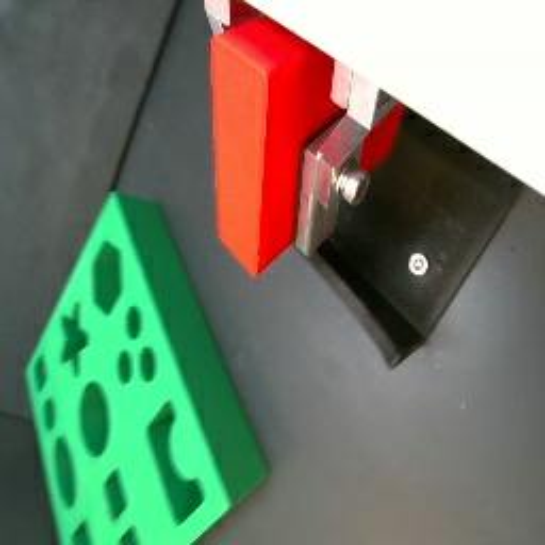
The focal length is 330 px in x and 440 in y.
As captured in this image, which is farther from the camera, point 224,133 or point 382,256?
point 382,256

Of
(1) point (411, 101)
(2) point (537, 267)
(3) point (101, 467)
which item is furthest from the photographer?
(3) point (101, 467)

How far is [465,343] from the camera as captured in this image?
7.54 inches

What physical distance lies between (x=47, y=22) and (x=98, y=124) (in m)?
0.08

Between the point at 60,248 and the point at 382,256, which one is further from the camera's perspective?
the point at 60,248

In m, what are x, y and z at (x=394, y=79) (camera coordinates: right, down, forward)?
(0.029, -0.032, 0.073)

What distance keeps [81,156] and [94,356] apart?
0.17m

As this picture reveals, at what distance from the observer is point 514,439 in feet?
0.58

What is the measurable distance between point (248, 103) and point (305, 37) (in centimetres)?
2.4

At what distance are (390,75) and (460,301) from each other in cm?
15.4

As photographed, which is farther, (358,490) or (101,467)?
(101,467)

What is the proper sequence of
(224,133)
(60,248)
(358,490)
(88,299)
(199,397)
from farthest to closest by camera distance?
(60,248) → (88,299) → (199,397) → (358,490) → (224,133)

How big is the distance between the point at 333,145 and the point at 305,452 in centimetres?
18.6

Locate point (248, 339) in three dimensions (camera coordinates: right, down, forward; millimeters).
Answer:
(-15, 41, 278)

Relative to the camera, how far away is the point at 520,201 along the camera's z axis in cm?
17.9

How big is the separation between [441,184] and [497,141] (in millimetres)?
145

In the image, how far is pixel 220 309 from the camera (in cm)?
29.5

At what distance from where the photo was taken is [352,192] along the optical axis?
0.374 ft

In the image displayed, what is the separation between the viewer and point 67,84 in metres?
0.34

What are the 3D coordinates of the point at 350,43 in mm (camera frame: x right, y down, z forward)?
(20, -40, 77)

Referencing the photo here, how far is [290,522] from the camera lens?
0.820ft

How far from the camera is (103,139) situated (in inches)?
14.40

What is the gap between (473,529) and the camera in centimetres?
18.6
